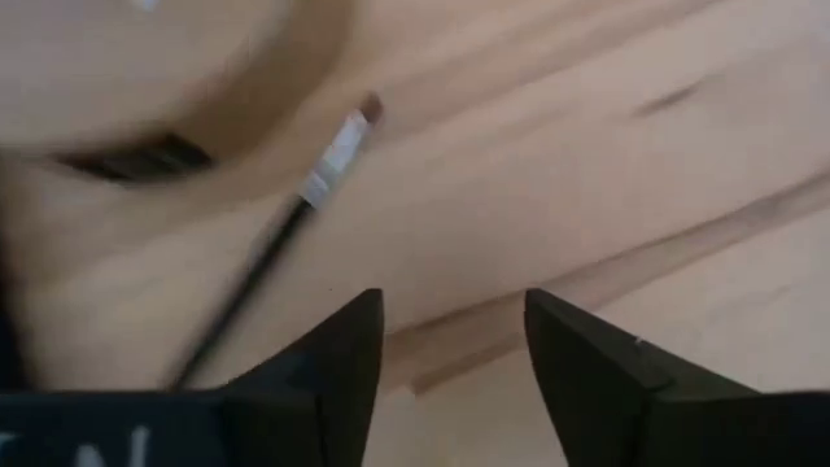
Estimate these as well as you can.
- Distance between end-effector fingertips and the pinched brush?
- 0.058 m
